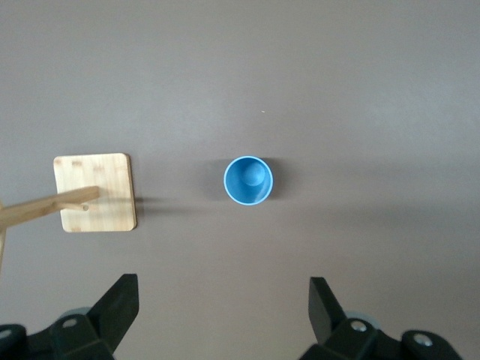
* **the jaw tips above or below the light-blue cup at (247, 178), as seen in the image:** below
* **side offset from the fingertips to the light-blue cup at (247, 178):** 2.0 centimeters to the right
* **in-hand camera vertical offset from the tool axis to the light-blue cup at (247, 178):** 3.7 centimeters up
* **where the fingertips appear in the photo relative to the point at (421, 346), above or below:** above
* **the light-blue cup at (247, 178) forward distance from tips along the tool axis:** 40.4 centimeters
